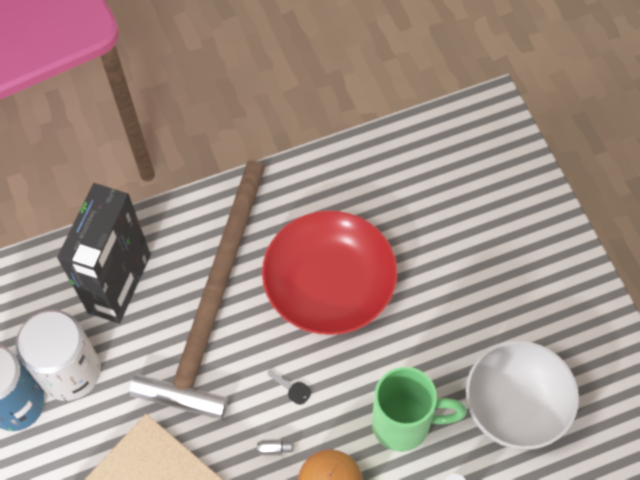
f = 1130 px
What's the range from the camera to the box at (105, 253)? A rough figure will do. The box at (105, 253) sits about 1.2 m away.
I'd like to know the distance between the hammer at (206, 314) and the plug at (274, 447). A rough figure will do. My estimate is 0.2 m.
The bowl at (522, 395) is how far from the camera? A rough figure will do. I'd say 1.3 m.
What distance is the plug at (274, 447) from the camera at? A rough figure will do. The camera is 1.3 m from the plug at (274, 447).
